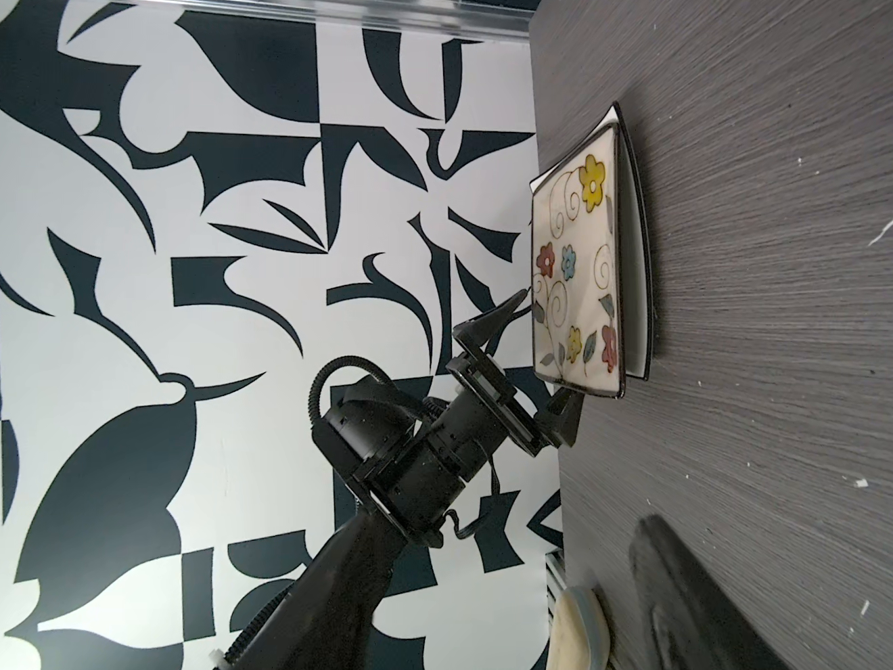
The fingertips would draw level with the white plate @ (637, 260) after a forward move of 27.4 centimeters.
The arm's lateral step to align the jaws with the white plate @ (637, 260) is 11.0 centimeters right.
